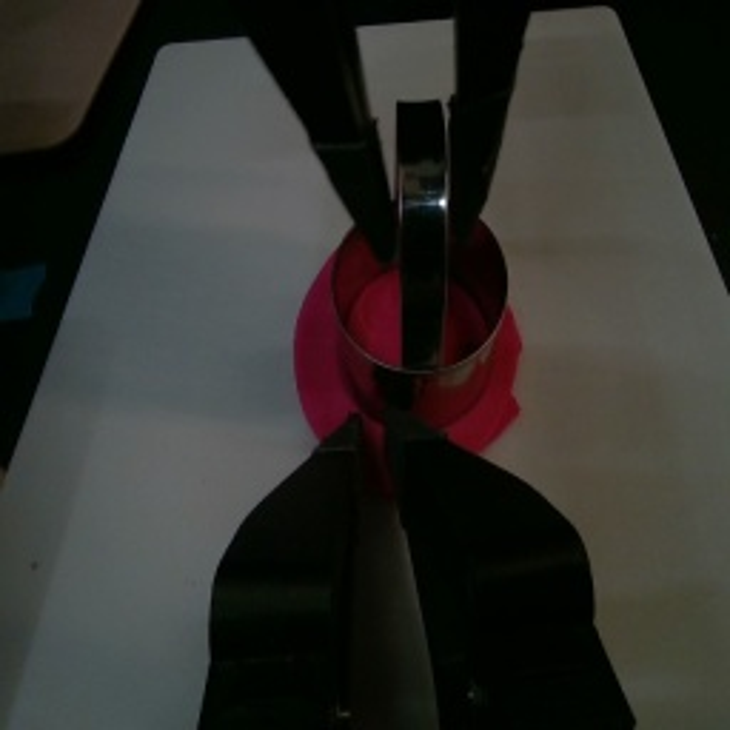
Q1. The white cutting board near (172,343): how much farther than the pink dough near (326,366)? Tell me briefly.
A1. by 1.2 inches

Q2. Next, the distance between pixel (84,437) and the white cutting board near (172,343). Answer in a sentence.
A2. They're about 1.6 inches apart.

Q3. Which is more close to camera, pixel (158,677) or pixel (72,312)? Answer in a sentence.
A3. I'd say pixel (158,677).

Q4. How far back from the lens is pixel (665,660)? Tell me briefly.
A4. Estimated at 4.9 inches.

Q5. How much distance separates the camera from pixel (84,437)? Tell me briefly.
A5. Maybe 6.5 inches.

